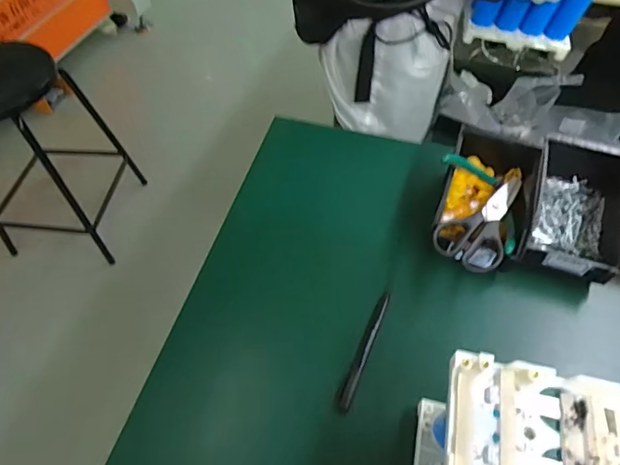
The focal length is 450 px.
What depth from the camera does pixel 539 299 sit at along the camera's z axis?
22.08 inches

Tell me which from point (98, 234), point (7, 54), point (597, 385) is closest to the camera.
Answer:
point (597, 385)

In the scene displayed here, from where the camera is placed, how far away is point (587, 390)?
1.109 ft

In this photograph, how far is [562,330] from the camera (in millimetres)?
548

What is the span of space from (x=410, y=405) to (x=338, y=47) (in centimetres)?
66.8

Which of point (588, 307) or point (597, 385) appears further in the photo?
point (588, 307)

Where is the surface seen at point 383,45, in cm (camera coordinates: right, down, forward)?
(13.2, -34.0, 82.8)

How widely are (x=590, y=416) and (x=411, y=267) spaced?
10.45 inches

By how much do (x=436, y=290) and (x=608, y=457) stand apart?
0.26 m

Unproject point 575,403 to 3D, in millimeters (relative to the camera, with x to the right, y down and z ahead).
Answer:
(190, 122, 335)

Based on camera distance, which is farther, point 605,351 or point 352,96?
point 352,96

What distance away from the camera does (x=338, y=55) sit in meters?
0.88

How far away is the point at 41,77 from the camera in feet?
3.87

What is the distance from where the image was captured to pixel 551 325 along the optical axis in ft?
1.81

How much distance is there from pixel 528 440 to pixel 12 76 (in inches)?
52.97

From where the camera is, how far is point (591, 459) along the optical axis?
1.026 feet

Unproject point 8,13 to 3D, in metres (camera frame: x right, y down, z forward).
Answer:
(-1.201, -0.874, 1.730)

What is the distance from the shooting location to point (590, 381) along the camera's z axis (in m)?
0.34

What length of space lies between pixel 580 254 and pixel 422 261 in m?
0.20

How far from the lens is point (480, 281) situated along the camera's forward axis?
56.7 centimetres

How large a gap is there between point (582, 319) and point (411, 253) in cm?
21.0

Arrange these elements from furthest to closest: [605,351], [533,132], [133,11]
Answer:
1. [133,11]
2. [533,132]
3. [605,351]
